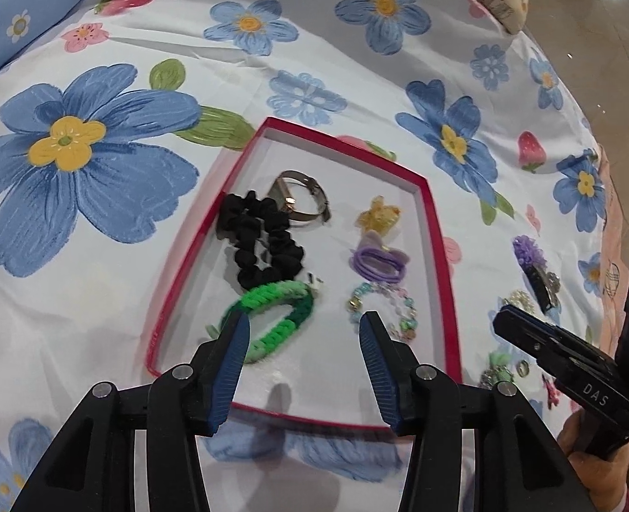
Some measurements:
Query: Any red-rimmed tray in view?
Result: Yes
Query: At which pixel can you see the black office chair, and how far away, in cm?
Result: Not in the image
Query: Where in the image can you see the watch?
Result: (304, 195)
